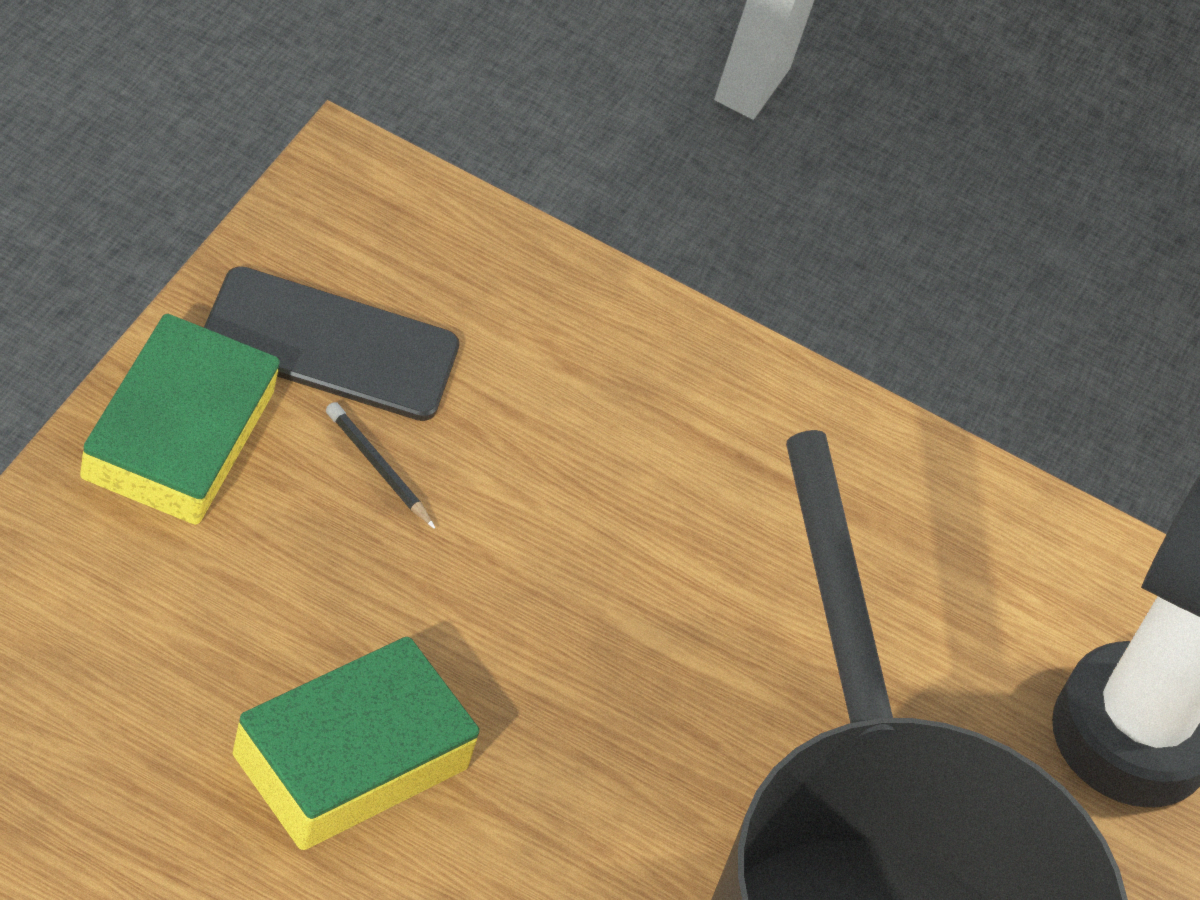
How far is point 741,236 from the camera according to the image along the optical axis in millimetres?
3085

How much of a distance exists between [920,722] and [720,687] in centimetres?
16.3

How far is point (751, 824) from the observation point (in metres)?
1.561

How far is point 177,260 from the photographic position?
2914 millimetres

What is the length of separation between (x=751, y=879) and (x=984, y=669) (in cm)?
21.2

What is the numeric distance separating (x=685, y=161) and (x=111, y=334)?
638 millimetres

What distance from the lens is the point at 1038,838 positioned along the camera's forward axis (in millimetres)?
1600

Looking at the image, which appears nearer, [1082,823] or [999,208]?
[1082,823]

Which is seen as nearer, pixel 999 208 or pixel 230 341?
pixel 230 341

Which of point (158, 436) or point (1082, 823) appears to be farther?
point (158, 436)

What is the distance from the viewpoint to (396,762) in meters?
1.591

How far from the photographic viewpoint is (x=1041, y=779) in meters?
1.576

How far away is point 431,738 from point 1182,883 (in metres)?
0.424

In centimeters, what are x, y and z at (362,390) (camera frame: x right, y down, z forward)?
(-13.7, -3.4, 177.8)

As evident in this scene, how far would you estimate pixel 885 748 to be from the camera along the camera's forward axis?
1.592 meters

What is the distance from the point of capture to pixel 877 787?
1.621 metres

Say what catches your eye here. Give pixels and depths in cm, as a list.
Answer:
- pencil [377,461]: 174.8 cm
- phone [337,342]: 179.6 cm

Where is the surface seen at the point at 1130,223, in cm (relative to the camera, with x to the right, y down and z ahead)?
(55.1, -23.5, 321.1)
